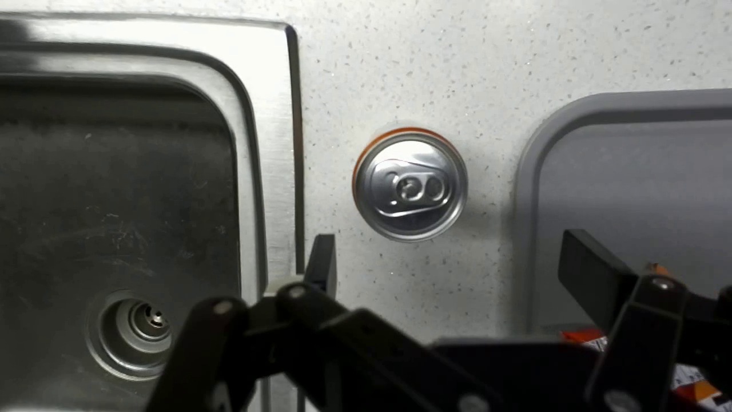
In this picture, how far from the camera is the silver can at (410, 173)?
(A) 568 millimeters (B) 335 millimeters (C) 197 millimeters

(C) 197 millimeters

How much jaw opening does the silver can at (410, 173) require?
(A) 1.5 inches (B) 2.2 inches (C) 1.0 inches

(B) 2.2 inches

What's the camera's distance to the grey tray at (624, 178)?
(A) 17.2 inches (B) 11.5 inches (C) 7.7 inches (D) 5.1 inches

(B) 11.5 inches

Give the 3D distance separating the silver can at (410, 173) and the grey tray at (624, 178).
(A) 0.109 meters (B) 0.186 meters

(B) 0.186 meters

